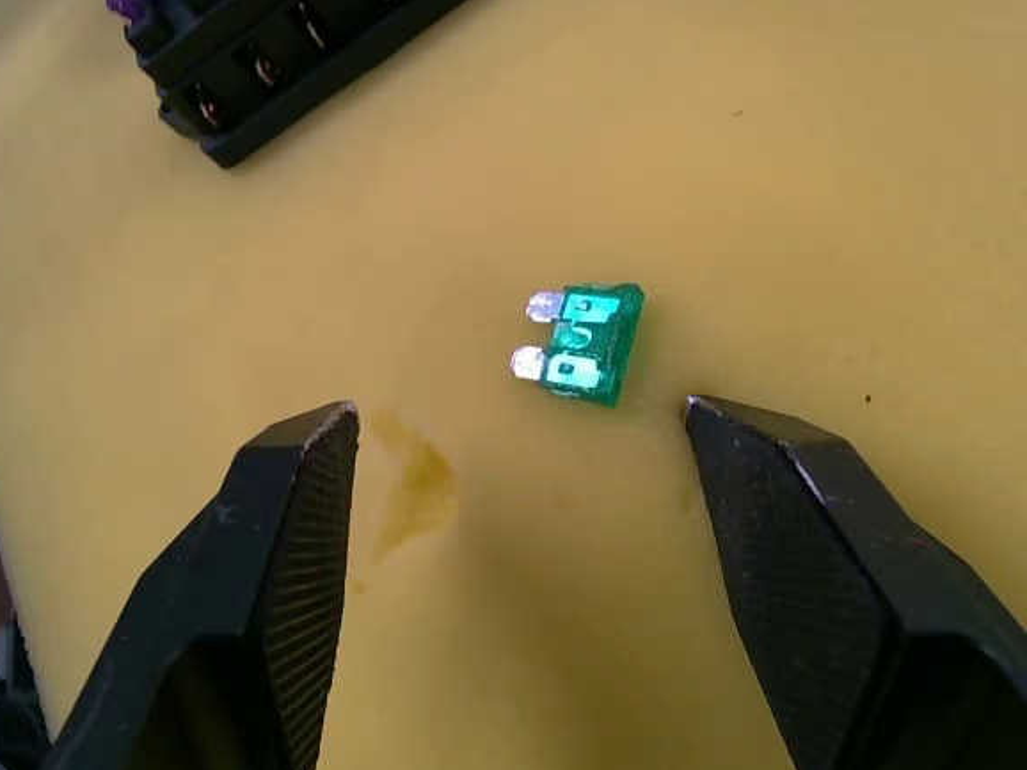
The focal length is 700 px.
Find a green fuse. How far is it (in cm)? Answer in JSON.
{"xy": [583, 361], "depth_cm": 10.5}
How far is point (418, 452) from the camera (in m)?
0.117
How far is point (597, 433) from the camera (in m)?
0.104
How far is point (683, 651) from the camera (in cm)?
8.7
